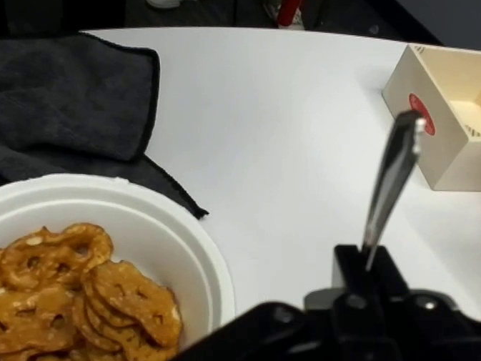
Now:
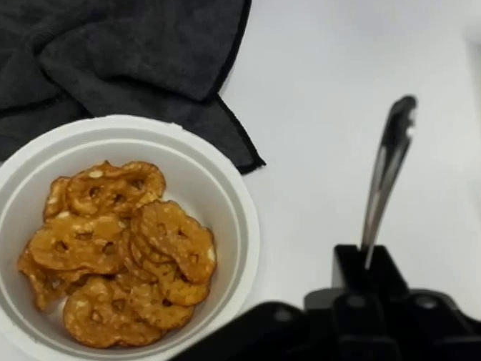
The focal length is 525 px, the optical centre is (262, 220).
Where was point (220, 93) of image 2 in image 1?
[146, 153]
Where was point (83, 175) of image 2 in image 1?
[19, 243]
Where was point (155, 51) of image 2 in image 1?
[73, 116]
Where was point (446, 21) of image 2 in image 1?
[341, 71]
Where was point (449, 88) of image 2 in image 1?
[360, 126]
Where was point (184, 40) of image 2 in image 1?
[99, 105]
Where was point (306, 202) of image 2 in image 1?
[257, 246]
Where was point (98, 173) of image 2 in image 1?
[37, 239]
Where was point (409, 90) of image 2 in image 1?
[325, 132]
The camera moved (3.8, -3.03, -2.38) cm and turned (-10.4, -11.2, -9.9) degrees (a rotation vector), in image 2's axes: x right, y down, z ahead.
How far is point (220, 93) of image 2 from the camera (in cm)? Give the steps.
Same point in image 1: (146, 153)
Lens distortion: small
With the camera's turn undone = (146, 153) rotated by (10.4, 11.2, 9.9) degrees = (269, 45)
Parallax in x = 269 − 220 = 49 px
Pixels from centre = 269 − 262 = 7 px
Depth = (focal length × move right − pixels from centre × move ahead) / parallax = (525 × 3.8 − 7 × (-2.38)) / 49 = (1995 − (-16.66)) / 49 = 2011.66 / 49 = 41.1 cm
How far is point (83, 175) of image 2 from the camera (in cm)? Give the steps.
Same point in image 1: (19, 243)
Lens distortion: small
With the camera's turn undone = (19, 243) rotated by (10.4, 11.2, 9.9) degrees = (140, 117)
Parallax in y = 117 − 175 = -58 px
Pixels from centre = 117 − 220 = -103 px
Depth = (focal length × move down − pixels from centre × move ahead) / parallax = (525 × (-3.03) − (-103) × (-2.38)) / (-58) = (-1590.75 − 245.14) / (-58) = -1835.89 / (-58) = 31.7 cm
